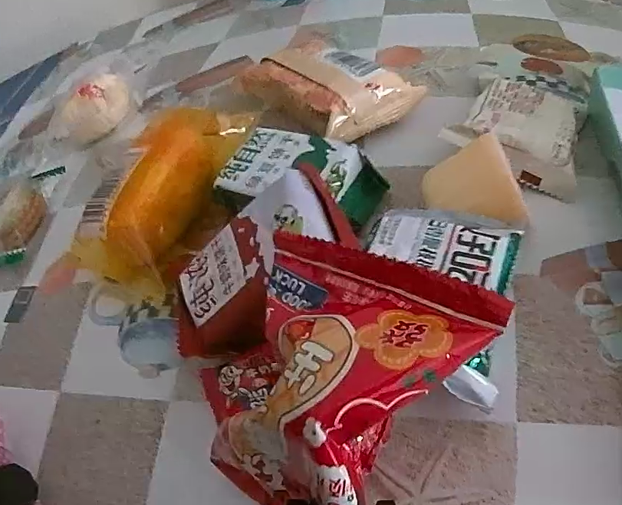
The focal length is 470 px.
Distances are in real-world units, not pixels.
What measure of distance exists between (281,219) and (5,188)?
314mm

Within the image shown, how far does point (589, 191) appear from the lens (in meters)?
0.194

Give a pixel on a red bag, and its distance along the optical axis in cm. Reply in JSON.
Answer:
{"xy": [357, 346], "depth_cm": 11.0}

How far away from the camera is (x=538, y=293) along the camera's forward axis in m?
0.168

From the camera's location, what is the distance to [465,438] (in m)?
0.142

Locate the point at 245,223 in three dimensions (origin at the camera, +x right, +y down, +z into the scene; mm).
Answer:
(-24, -11, 171)

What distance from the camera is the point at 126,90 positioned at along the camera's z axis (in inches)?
12.22

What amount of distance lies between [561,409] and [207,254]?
0.142m

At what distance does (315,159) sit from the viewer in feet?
0.669

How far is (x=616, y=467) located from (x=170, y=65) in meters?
0.409

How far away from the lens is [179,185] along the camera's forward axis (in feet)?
0.717

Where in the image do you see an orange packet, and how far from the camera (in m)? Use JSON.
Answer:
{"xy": [165, 186], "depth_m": 0.213}

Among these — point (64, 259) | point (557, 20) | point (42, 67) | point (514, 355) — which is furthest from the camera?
point (42, 67)

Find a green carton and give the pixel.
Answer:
[318, 164]

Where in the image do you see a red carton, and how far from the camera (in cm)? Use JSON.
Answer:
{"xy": [223, 290], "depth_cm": 16.7}

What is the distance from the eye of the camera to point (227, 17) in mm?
415

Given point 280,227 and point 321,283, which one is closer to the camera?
point 321,283

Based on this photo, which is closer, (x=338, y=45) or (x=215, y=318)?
(x=215, y=318)

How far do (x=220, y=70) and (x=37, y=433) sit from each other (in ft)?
0.903

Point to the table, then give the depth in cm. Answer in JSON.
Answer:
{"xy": [595, 378], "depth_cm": 14.3}

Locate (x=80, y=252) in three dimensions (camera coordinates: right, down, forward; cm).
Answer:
(-11.3, -0.6, 21.4)

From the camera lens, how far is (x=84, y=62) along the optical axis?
0.464 meters
